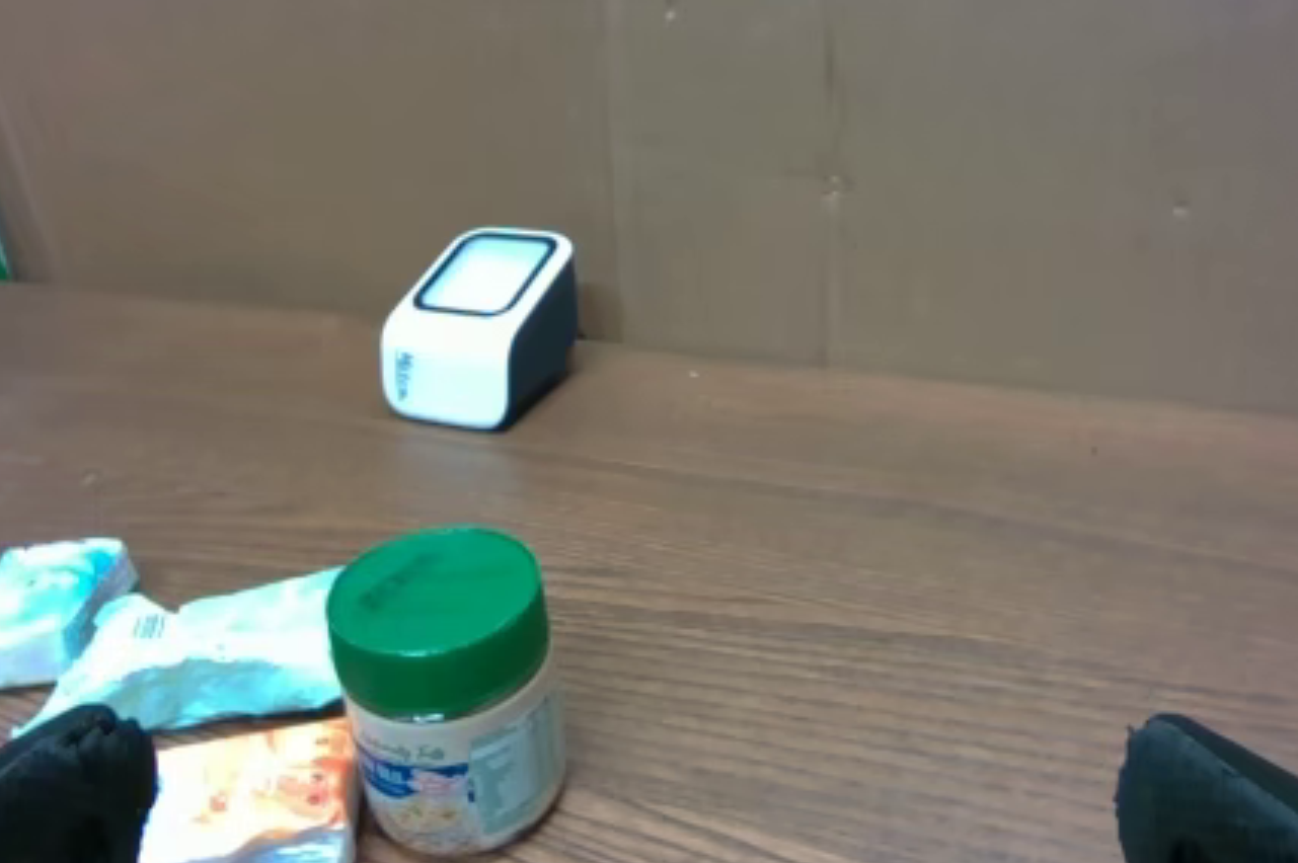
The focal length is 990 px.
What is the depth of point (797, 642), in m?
0.399
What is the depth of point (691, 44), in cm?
60.3
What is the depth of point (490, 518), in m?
0.497
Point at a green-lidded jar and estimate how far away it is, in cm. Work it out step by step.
Pixel: (436, 606)
Opposite edges: (422, 531), (475, 849)
Size in the image = √((475 - 422)² + (849 - 531)²) = 322 px
Real size ≈ 10.0 cm
Depth = focal length × real size / size in the image = 990 × 10.0 / 322 = 30.7 cm
